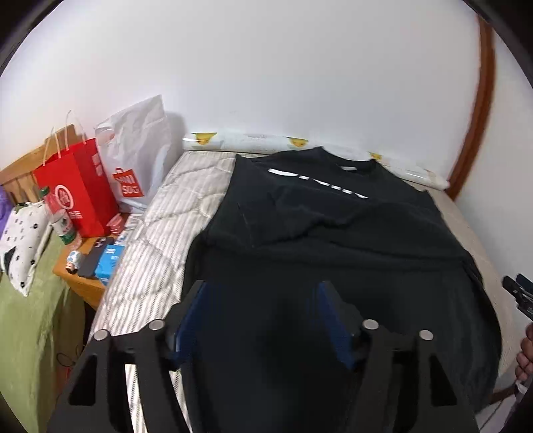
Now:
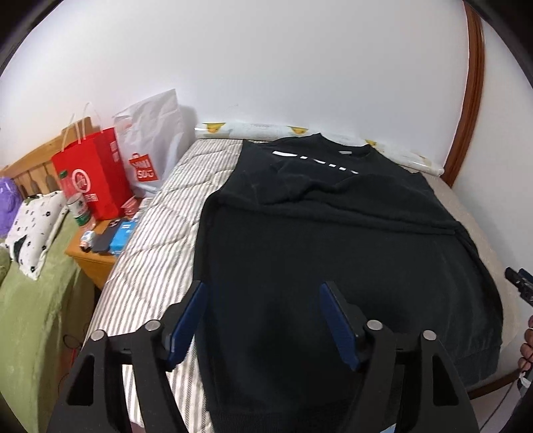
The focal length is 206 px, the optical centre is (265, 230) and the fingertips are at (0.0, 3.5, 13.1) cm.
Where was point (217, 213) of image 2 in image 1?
[205, 257]
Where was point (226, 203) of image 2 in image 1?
[216, 245]
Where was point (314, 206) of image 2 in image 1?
[317, 246]
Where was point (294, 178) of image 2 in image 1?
[294, 213]
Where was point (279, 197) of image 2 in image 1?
[277, 237]
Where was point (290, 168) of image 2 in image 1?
[290, 199]
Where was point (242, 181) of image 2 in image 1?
[235, 217]
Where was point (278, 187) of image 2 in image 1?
[276, 226]
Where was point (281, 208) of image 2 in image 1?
[280, 251]
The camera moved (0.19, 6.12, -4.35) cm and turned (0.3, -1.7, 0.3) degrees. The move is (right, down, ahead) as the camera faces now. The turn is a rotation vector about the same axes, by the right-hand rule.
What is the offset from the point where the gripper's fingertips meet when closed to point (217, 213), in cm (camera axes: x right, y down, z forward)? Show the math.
In image 1: (205, 257)
Lens distortion: small
With the camera's turn undone = (205, 257) rotated by (-0.3, 1.7, -0.3) degrees = (212, 258)
Disparity in y = 258 - 213 = 45 px
Pixels from centre = 258 - 230 = 28 px
Depth = (focal length * move down - pixels from centre * move ahead) / disparity = (206 * 6.12 - 28 * (-4.35)) / 45 = (1260.72 - (-121.8)) / 45 = 1382.52 / 45 = 30.7 cm
Right of the camera: about -7.3 cm
Down from the camera: about -2.6 cm
Offset = (right, down, depth) - fingertips = (-7.3, -2.6, 30.7) - (0.0, 3.5, 13.1) = (-7.3, -6.1, 17.6) cm
Would closing now pinch that exact spot? no
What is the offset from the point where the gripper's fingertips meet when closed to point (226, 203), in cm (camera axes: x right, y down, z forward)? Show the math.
In image 1: (216, 245)
Lens distortion: small
With the camera's turn undone = (216, 245) rotated by (-0.3, 1.7, -0.3) degrees = (222, 246)
Disparity in y = 246 - 203 = 43 px
Pixels from centre = 246 - 230 = 16 px
Depth = (focal length * move down - pixels from centre * move ahead) / disparity = (206 * 6.12 - 16 * (-4.35)) / 43 = (1260.72 - (-69.6)) / 43 = 1330.32 / 43 = 30.9 cm
Right of the camera = (x - centre x) * depth / focal length = (226 - 265) * 30.9 / 206 = -5.8 cm
Down from the camera = (y - centre y) * depth / focal length = (203 - 230) * 30.9 / 206 = -4.0 cm
Offset = (right, down, depth) - fingertips = (-5.8, -4.0, 30.9) - (0.0, 3.5, 13.1) = (-5.8, -7.5, 17.8) cm
Would closing now pinch that exact spot? no
